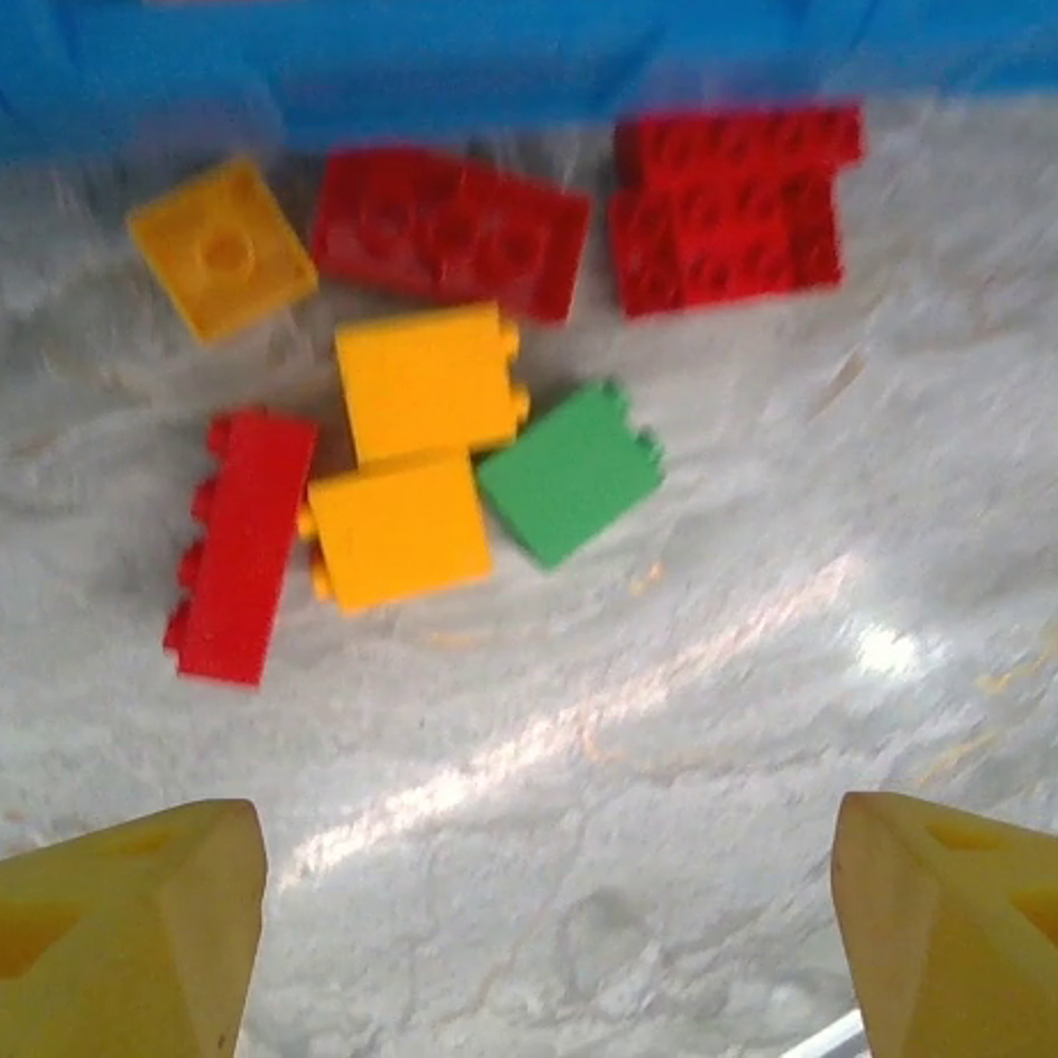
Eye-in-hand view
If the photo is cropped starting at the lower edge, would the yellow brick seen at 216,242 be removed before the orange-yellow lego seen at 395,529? no
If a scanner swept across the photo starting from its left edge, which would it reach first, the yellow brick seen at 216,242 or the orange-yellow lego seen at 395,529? the yellow brick
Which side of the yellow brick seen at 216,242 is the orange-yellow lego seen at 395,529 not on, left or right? left
